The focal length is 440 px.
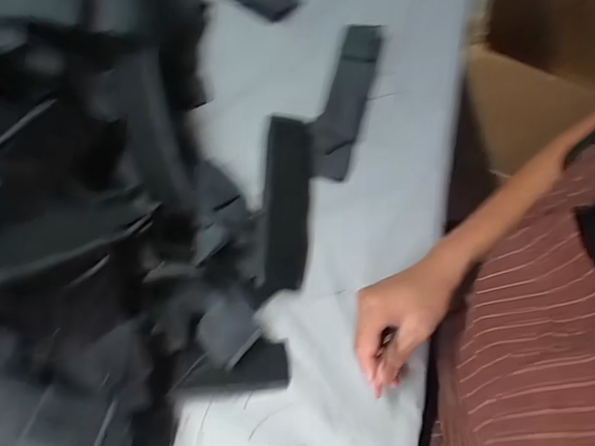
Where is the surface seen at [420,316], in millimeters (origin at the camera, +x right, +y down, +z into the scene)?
(103, 78, 371)

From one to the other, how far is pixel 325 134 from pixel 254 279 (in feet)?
0.566

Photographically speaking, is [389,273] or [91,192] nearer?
[91,192]

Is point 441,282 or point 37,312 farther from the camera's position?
point 441,282

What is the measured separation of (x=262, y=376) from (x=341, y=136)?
26.0 centimetres

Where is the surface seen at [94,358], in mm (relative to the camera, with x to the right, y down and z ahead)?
(-161, 107, 351)

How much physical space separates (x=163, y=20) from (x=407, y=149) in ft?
1.007

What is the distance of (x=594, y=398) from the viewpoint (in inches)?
8.47

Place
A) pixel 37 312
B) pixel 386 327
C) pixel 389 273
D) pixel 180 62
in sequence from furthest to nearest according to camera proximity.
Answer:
pixel 180 62 → pixel 389 273 → pixel 386 327 → pixel 37 312

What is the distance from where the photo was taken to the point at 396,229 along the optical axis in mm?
454

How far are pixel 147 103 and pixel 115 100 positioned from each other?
0.103 ft

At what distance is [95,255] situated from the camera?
346 millimetres

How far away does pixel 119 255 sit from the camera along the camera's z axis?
36.6 centimetres

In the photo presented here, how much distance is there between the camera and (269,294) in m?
0.435

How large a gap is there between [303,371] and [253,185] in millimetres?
194

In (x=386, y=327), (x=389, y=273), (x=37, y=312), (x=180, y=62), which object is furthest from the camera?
(x=180, y=62)

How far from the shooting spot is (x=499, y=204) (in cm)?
40.9

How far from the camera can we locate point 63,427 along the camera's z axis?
1.075 feet

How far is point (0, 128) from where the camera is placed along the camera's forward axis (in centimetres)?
38.3

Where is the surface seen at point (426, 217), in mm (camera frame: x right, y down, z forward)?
(133, -6, 454)

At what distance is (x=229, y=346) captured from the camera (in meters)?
0.404

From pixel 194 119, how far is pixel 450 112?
11.55 inches

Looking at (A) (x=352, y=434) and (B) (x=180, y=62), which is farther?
(B) (x=180, y=62)
